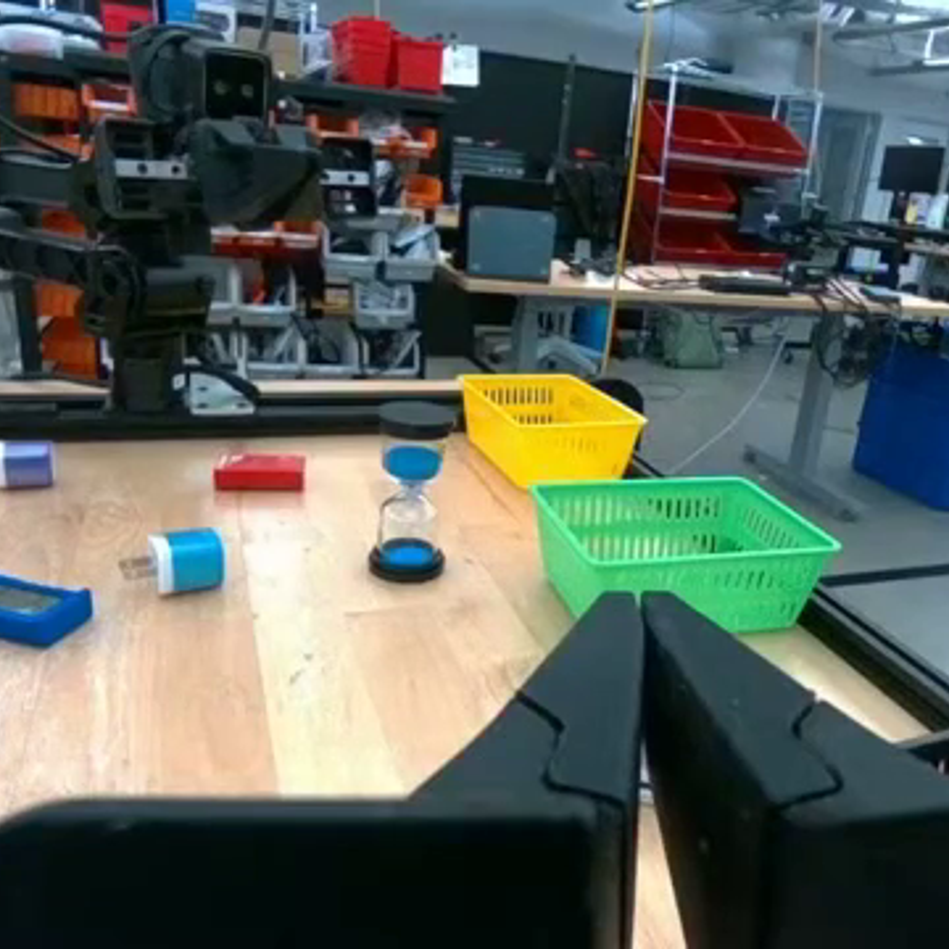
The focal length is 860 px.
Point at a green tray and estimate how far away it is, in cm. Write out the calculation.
Pixel: (726, 565)
Endpoints: (541, 554), (834, 554)
Size in the image = 834 - 541 = 293 px
Actual size ~ 16.2 cm
Depth = focal length * actual size / size in the image = 860 * 16.2 / 293 = 47.5 cm
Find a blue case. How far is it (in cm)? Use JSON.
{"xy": [40, 628], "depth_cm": 40.3}
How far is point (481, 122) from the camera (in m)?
3.57
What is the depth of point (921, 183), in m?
4.52
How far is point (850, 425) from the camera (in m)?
3.81
